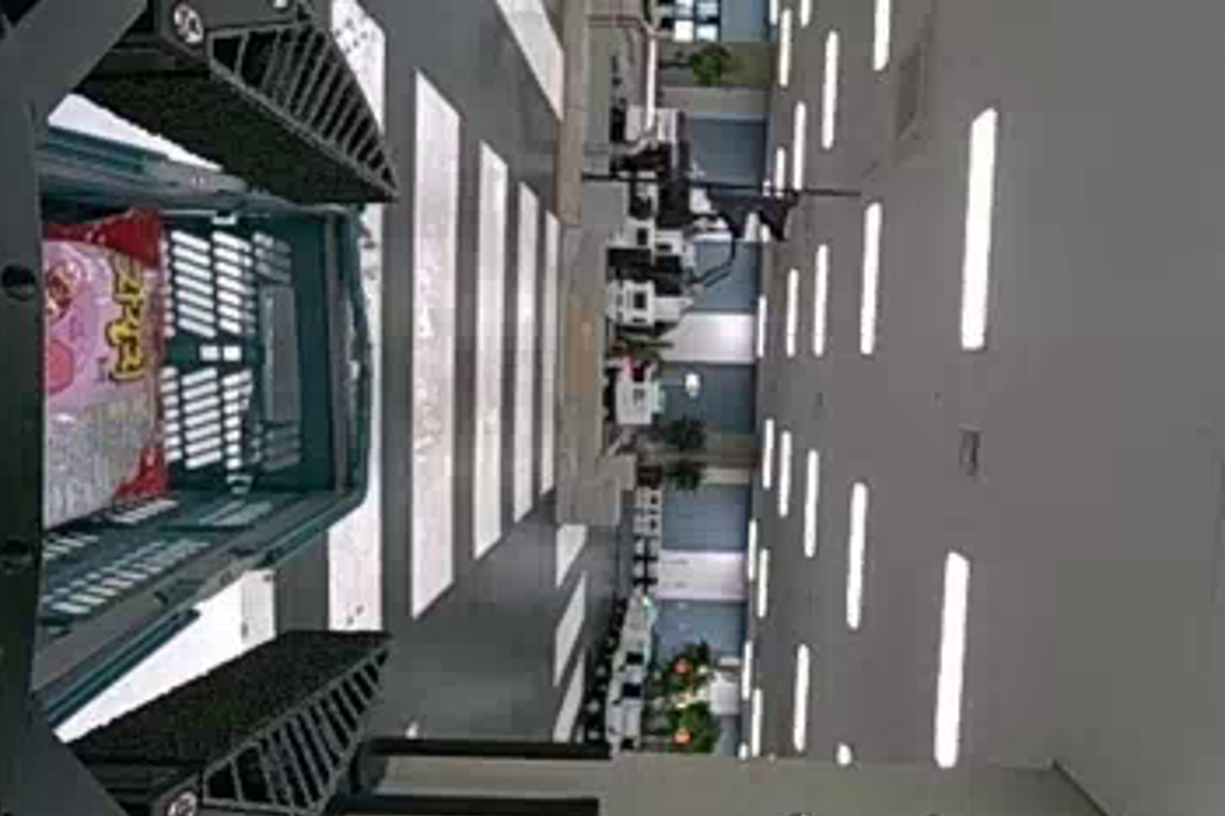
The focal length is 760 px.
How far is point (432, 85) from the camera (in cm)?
316.5
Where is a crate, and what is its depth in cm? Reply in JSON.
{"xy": [267, 376], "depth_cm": 49.7}
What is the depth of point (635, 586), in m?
14.241
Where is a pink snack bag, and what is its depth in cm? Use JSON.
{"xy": [103, 253], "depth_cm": 40.2}
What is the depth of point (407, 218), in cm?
296.1
